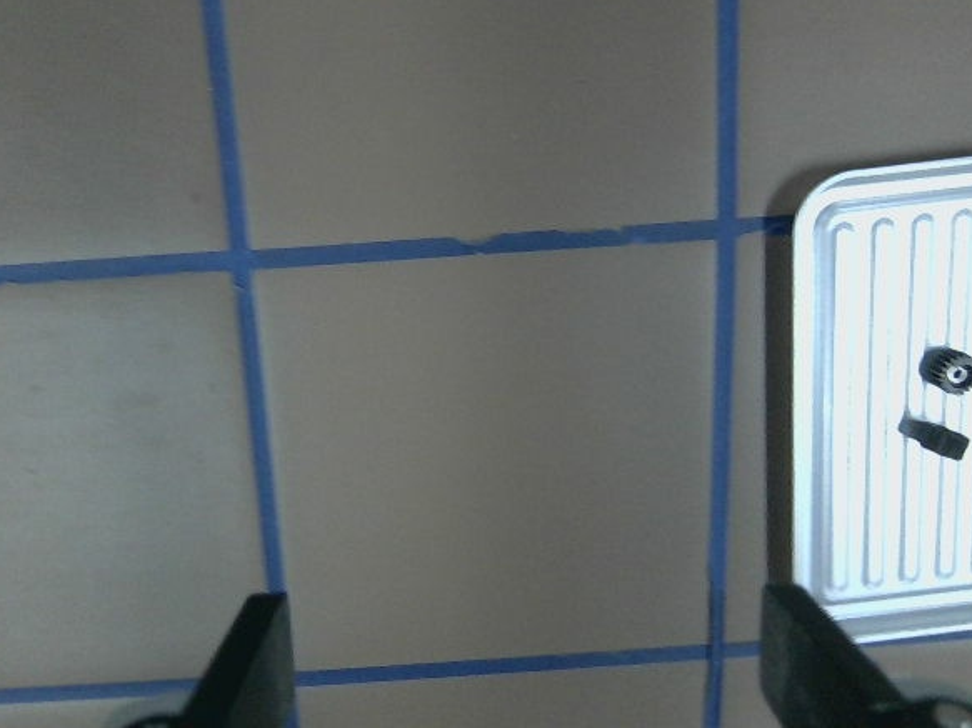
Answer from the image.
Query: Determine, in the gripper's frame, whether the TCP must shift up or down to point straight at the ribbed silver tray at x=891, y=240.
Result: Up.
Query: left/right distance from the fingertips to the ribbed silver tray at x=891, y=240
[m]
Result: 0.202 m to the right.
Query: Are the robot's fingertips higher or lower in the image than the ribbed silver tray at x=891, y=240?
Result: Lower.
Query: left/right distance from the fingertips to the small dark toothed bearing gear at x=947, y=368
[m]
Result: 0.233 m to the right.
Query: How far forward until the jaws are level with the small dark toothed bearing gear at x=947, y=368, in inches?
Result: Approx. 9.3 in.
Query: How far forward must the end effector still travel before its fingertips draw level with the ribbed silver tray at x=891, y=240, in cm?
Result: Approx. 23.9 cm.
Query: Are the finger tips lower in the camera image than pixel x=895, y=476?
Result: Yes.
